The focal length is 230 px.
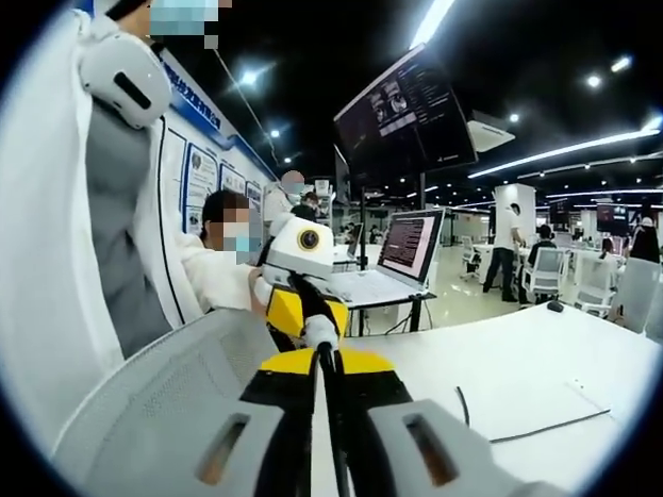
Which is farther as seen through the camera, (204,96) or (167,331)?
(204,96)

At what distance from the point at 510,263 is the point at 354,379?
3602 millimetres

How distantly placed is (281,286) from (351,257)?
1.412 m

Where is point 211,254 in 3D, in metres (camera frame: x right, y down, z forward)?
(-0.192, 0.010, 0.322)

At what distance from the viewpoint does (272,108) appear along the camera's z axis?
265.6cm

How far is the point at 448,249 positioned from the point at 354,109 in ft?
16.070

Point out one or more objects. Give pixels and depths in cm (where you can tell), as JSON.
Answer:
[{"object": "black cable", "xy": [332, 414]}, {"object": "gland", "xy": [317, 332], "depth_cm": 13.4}]

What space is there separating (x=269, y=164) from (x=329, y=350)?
14.257ft

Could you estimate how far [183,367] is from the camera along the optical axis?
174mm

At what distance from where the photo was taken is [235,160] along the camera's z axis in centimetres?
267.3

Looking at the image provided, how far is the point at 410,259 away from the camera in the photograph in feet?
2.290

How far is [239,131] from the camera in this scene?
2796 millimetres

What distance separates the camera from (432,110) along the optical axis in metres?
0.466

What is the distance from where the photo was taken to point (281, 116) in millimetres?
2909

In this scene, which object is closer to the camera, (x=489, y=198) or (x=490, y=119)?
(x=490, y=119)

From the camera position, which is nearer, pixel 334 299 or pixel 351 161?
pixel 334 299

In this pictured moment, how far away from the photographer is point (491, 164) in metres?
3.439

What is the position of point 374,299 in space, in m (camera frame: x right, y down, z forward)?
(0.115, 0.137, 0.585)
